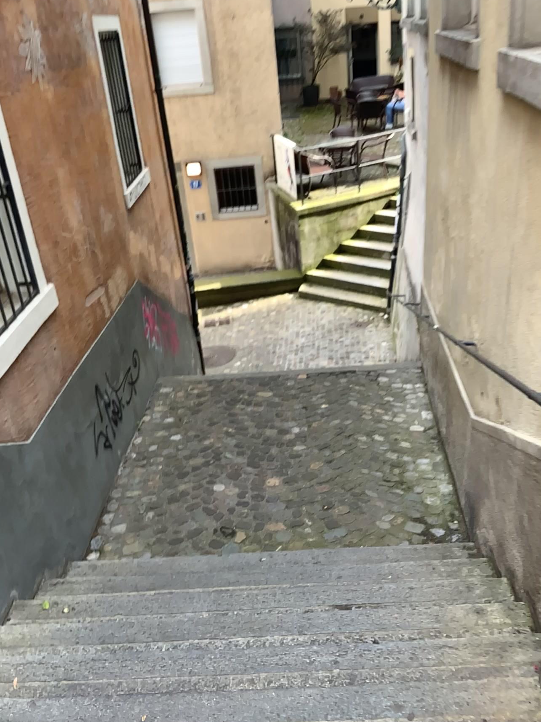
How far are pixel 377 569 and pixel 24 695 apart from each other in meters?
1.79

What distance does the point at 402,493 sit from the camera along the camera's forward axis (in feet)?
14.5

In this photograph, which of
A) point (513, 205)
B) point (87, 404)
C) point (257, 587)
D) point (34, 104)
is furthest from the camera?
point (87, 404)

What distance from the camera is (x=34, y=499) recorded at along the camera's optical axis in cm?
345

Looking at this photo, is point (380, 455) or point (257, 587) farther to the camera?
point (380, 455)

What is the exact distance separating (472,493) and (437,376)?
1.28 meters

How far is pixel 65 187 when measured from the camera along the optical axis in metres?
4.27

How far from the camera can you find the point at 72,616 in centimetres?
300

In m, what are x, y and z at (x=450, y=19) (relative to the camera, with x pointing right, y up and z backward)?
(1.17, 2.22, -4.31)

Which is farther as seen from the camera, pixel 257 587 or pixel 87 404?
pixel 87 404

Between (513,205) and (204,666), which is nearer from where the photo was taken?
(204,666)

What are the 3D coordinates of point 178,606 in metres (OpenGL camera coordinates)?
(-0.41, -1.11, -3.10)

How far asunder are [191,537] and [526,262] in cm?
264

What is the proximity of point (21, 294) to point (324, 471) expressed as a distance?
2.32 m

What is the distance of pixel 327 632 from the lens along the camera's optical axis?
8.59ft

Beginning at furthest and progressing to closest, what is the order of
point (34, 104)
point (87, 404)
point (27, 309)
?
point (87, 404), point (34, 104), point (27, 309)

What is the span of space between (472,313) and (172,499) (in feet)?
7.64

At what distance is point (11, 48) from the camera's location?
365 cm

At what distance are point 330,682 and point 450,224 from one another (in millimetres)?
2987

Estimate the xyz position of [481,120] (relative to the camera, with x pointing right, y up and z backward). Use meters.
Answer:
(0.99, 1.13, -3.11)

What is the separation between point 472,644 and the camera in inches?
95.3

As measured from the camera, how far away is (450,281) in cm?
439

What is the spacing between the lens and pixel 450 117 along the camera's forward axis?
4175 millimetres
